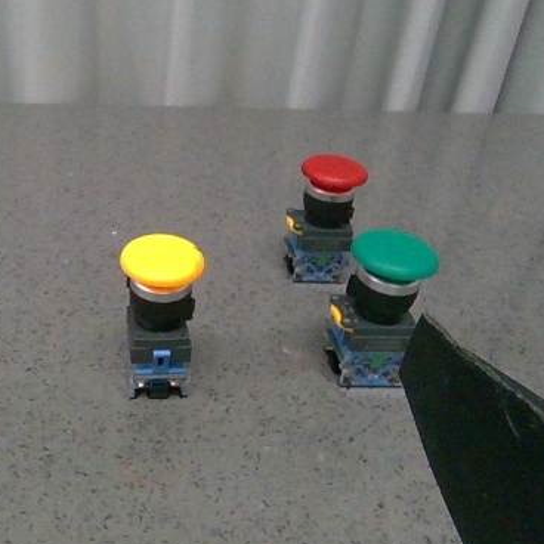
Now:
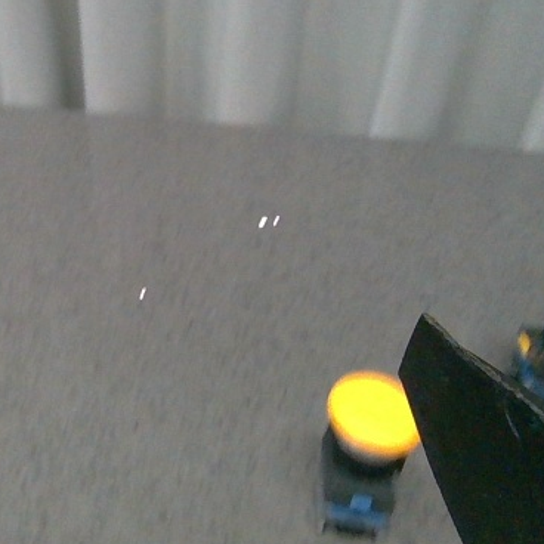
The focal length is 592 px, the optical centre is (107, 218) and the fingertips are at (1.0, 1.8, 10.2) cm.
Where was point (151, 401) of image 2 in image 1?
out of view
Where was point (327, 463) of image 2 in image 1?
[130, 331]
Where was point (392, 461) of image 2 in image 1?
[183, 297]
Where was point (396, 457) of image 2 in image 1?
[186, 291]
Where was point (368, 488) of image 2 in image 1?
[166, 341]
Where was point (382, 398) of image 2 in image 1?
[169, 243]
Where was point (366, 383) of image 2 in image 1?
[155, 236]
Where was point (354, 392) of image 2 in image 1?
[143, 243]
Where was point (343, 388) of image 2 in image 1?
[134, 243]
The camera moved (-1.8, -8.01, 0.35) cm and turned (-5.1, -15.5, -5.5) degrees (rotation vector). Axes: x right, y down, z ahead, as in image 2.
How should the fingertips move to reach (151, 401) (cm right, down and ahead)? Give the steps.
Match in image 1: out of view, so can't triangulate
Estimated depth ≈ 34.1 cm
Right of the camera = (x - centre x) × depth / focal length = (151 - 107) × 34.1 / 592 = 2.5 cm
Down from the camera = (y - centre y) × depth / focal length = (401 - 218) × 34.1 / 592 = 10.5 cm
From the fingertips = (right, down, depth) - fingertips = (2.5, 10.5, 34.1) - (1.0, 1.8, 10.2) = (1.5, 8.7, 23.9) cm
Is that point where the fingertips would close? no
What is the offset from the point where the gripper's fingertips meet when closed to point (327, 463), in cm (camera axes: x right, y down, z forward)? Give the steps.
Match in image 1: (130, 331)
Lens distortion: small
Corrected for the turn = (130, 331) rotated by (5.1, 15.5, 5.5) degrees = (286, 290)
Disparity in y = 290 - 463 = -173 px
Pixels from centre = 290 - 218 = 72 px
Depth = (focal length × move down - pixels from centre × move ahead) / disparity = (592 × (-8.01) - 72 × 0.35) / (-173) = (-4741.92 - 25.2) / (-173) = -4767.12 / (-173) = 27.6 cm
Right of the camera ≈ 10.4 cm
Down from the camera ≈ 11.5 cm
From the fingertips = (right, down, depth) - fingertips = (10.4, 11.5, 27.6) - (1.0, 1.8, 10.2) = (9.4, 9.7, 17.4) cm
Is that point where the fingertips would close? no
